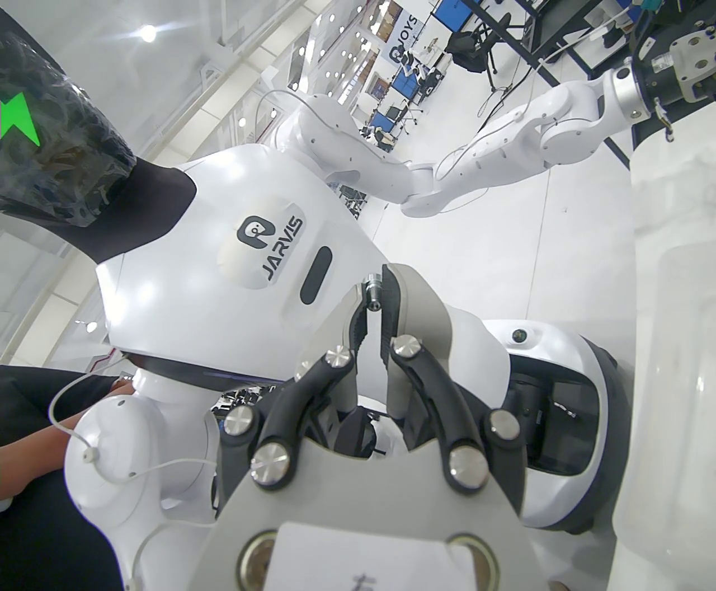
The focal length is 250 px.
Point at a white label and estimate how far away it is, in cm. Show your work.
Pixel: (316, 559)
Opposite edges: (271, 556), (471, 556)
Span in pixels = 471 - 271 = 200 px
Physical span ≈ 3.6 cm
Depth = focal length * physical span / span in pixels = 250 * 3.6 / 200 = 4.5 cm
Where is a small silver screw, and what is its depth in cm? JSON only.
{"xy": [269, 462], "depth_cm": 5.5}
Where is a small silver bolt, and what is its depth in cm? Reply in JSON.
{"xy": [468, 462], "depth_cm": 5.5}
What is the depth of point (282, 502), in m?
0.052
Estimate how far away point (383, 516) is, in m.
0.050
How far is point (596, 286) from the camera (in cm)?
97.4
